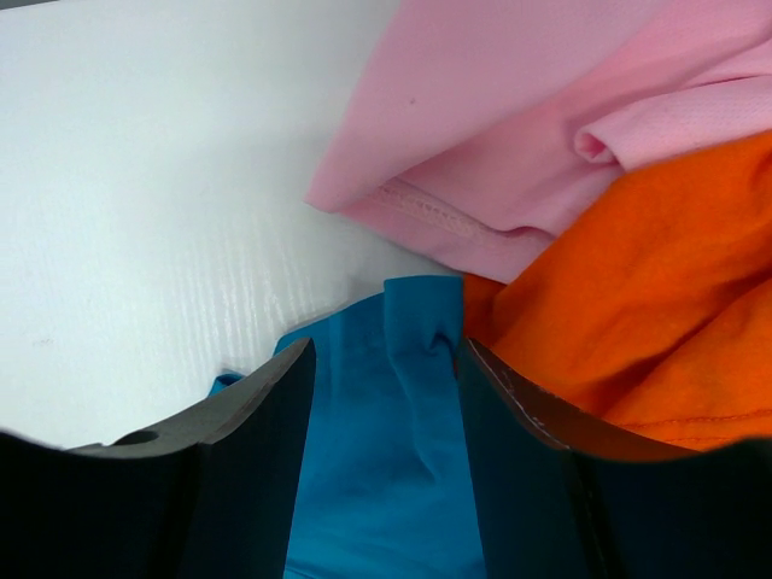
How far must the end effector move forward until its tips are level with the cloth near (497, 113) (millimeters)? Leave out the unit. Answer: 54
